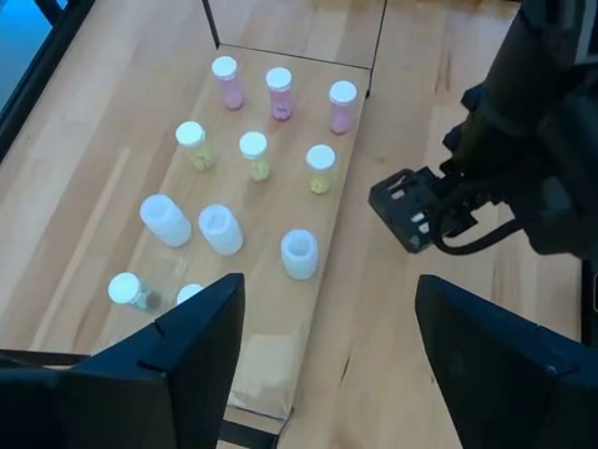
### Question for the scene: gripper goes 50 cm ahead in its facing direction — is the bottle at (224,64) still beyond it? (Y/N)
N

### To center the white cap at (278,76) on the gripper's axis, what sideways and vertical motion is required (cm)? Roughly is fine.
3 to the left, 6 up

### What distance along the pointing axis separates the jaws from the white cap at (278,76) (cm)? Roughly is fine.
35

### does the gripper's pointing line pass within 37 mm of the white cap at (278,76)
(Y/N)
N

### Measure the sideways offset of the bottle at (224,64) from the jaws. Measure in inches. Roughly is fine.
3 to the left

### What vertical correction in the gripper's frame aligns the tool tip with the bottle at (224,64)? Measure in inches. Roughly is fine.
3 up

